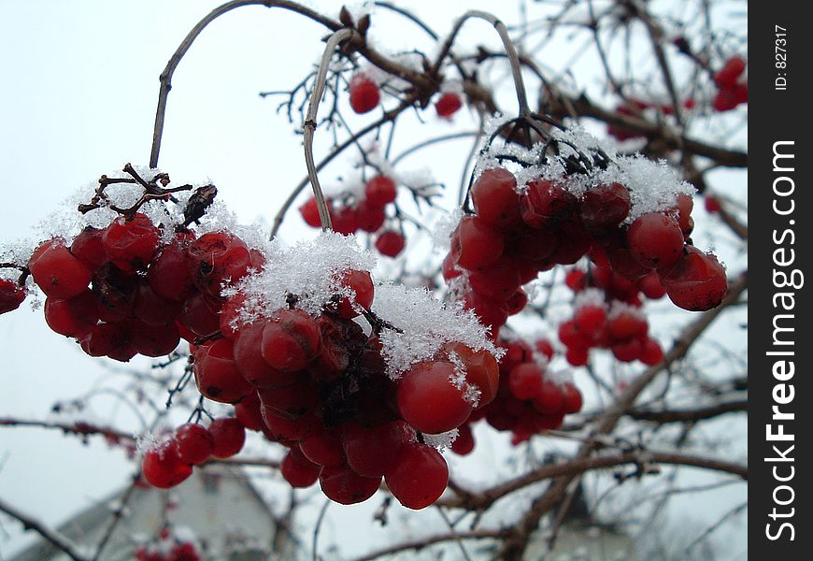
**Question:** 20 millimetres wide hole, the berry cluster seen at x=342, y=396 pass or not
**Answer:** No

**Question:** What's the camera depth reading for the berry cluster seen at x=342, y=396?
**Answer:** 102 millimetres

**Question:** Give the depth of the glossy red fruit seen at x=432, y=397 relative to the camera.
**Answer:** 97 millimetres

